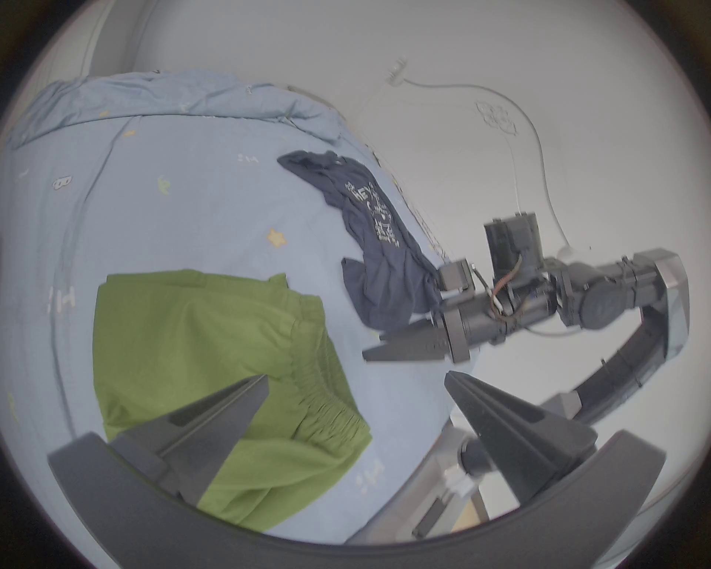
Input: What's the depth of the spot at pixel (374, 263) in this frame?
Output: That's 38.2 centimetres.
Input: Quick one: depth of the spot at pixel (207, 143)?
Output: Its depth is about 30.0 centimetres.
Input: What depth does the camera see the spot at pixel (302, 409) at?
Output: The camera is 20.8 centimetres from the spot at pixel (302, 409).
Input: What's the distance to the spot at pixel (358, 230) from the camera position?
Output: It's roughly 42.1 centimetres from the lens.
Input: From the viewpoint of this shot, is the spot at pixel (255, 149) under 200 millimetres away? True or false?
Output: false
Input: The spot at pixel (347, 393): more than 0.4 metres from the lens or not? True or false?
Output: false
